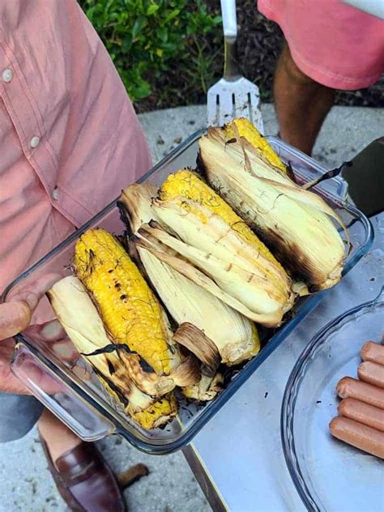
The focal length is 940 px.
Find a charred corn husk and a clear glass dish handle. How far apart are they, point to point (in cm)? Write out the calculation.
Charred corn husk: at (192, 298), depth ≈ 93.1 cm
Clear glass dish handle: at (59, 397), depth ≈ 96.3 cm
Gap in the image plane ≈ 17.1 cm
Depth gap = 96.3 − 93.1 = 3.2 cm
Total distance = √(gap in the image plane² + depth gap²) = √(17.1² + 3.2²) = 17.4 cm
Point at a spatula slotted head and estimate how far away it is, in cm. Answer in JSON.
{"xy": [233, 103], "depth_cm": 127.9}
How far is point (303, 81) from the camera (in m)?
1.485
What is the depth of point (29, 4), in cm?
98.9
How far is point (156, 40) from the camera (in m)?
1.730
